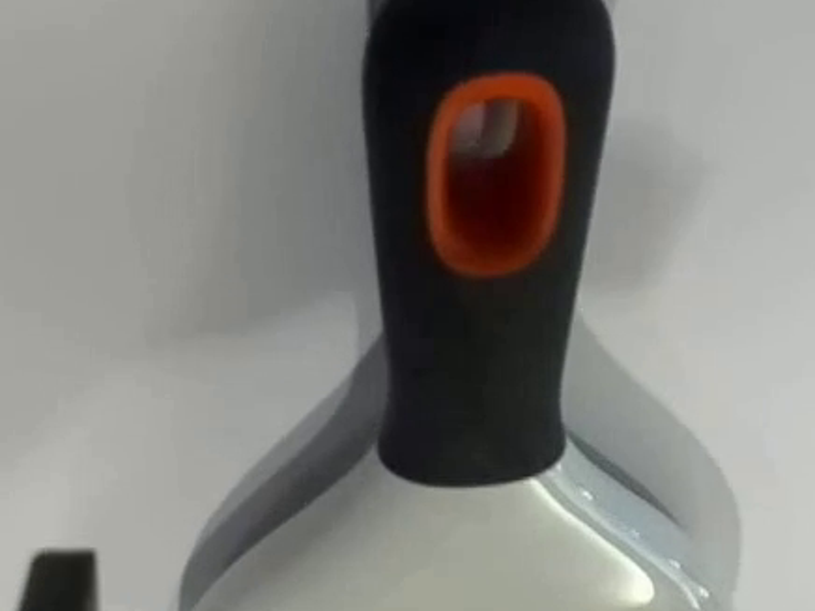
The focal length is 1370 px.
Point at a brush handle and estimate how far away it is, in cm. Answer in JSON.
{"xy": [488, 56], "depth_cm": 19.5}
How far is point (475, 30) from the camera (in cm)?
19.5
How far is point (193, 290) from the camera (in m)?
0.27
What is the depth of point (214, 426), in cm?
30.6
